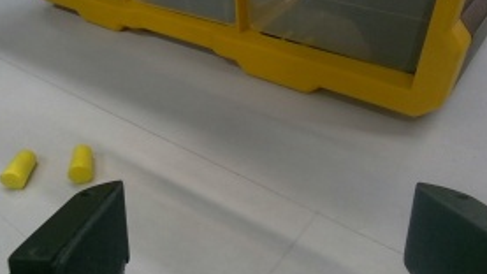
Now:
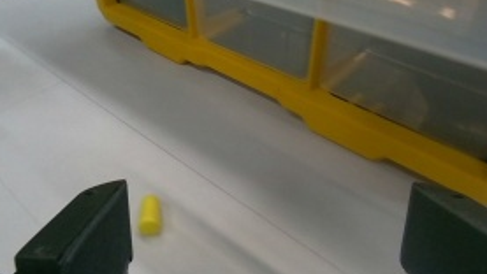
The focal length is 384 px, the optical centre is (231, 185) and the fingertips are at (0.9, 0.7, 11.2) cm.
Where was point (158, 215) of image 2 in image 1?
[89, 163]
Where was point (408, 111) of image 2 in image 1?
[338, 40]
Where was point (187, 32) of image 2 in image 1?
out of view
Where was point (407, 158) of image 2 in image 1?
[338, 83]
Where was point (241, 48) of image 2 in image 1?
[173, 4]
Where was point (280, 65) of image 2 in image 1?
[211, 15]
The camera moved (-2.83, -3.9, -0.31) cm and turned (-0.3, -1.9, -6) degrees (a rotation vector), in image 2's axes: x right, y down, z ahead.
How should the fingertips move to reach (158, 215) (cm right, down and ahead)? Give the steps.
Same point in image 1: (89, 163)
Lens distortion: small
With the camera's turn undone = (89, 163) rotated by (0.3, 1.9, 6) degrees = (106, 147)
Disparity in y = 147 - 215 = -68 px
Pixels from centre = 147 - 185 = -38 px
Depth = (focal length · move down - pixels from centre · move ahead) / disparity = (384 · (-3.9) - (-38) · (-0.31)) / (-68) = (-1497.6 - 11.78) / (-68) = -1509.38 / (-68) = 22.2 cm
Right of the camera = (x - centre x) · depth / focal length = (158 - 231) · 22.2 / 384 = -4.2 cm
Down from the camera = (y - centre y) · depth / focal length = (215 - 185) · 22.2 / 384 = 1.7 cm
From the fingertips = (right, down, depth) - fingertips = (-4.2, 1.7, 22.2) - (0.9, 0.7, 11.2) = (-5.1, 1.0, 11.0) cm
Between the fingers? no
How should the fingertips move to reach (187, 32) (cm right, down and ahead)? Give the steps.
Same point in image 1: out of view, so can't triangulate
Depth ≈ 33.1 cm
Right of the camera = (x - centre x) · depth / focal length = (187 - 231) · 33.1 / 384 = -3.8 cm
Down from the camera = (y - centre y) · depth / focal length = (32 - 185) · 33.1 / 384 = -13.2 cm
From the fingertips = (right, down, depth) - fingertips = (-3.8, -13.2, 33.1) - (0.9, 0.7, 11.2) = (-4.7, -13.9, 21.9) cm
Between the fingers? no
